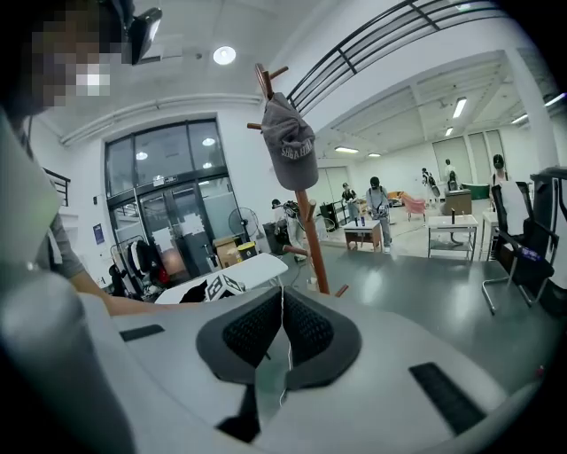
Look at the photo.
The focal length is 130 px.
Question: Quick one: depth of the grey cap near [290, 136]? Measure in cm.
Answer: 25.4 centimetres

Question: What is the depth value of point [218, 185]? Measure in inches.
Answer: 133.3 inches

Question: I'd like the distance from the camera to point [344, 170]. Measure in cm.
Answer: 614.7 centimetres

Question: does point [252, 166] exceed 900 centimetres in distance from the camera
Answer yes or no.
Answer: no

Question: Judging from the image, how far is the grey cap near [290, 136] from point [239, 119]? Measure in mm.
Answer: 4557 millimetres

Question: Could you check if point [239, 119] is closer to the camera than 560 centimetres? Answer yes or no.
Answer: yes

